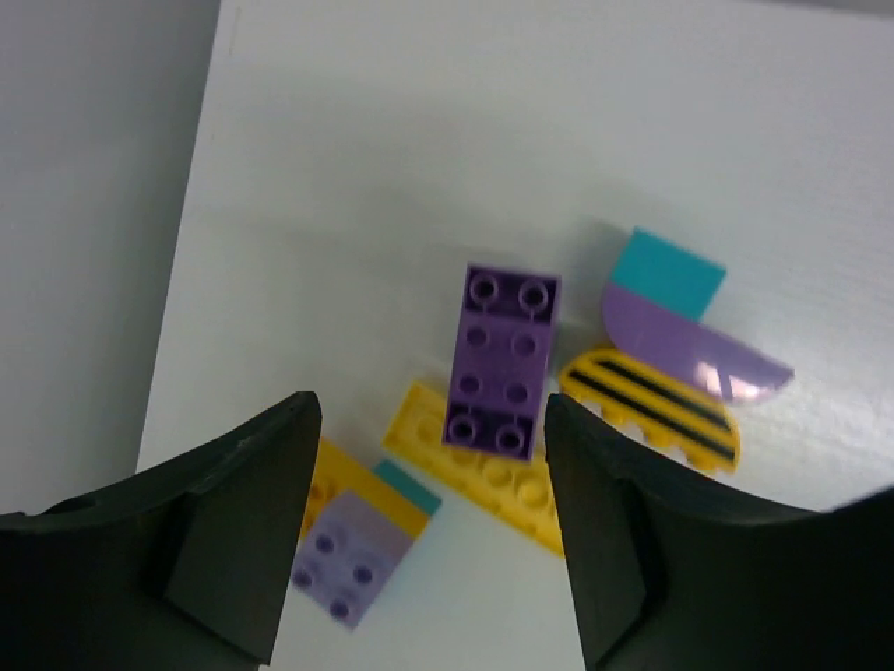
The lilac brick at (352,551) is the target; the vertical direction the teal brick at (657,269) needs to travel in the image is down.
In the image, the teal brick at (657,269) is, relative to the lilac brick at (352,551), on the right.
